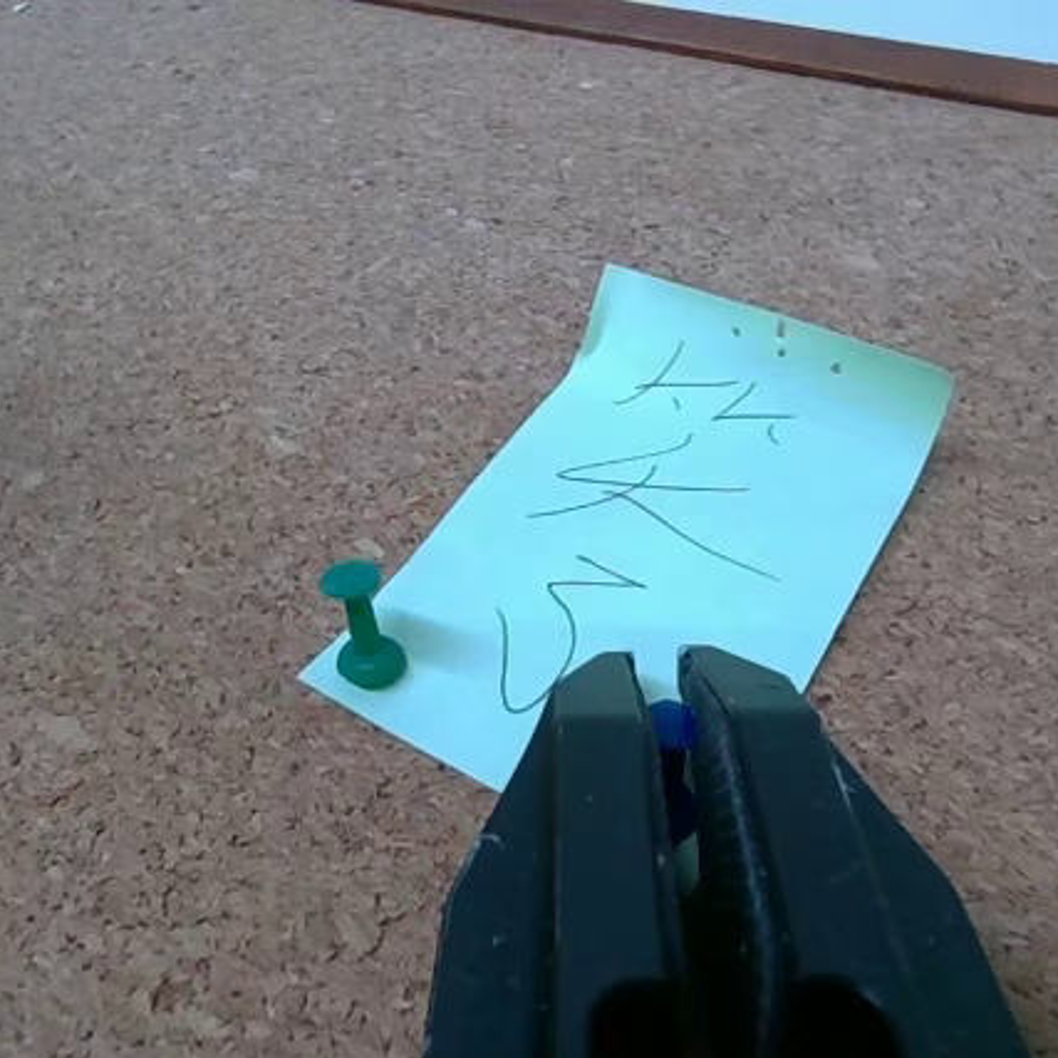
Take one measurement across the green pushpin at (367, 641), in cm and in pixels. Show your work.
Real size ~ 1.5 cm
Edges: (351, 561), (377, 690)
Apparent size = sqrt((377 - 351)**2 + (690 - 561)**2) = 132 px
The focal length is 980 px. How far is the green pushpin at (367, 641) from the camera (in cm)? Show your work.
Distance = focal length * real size / apparent size = 980 * 1.5 / 132 = 11.1 cm
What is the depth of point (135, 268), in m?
0.171
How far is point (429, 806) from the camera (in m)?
0.100
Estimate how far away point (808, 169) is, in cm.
17.6
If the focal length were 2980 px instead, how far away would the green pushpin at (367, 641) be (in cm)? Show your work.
Distance = focal length * real size / apparent size = 2980 * 1.5 / 132 = 33.9 cm
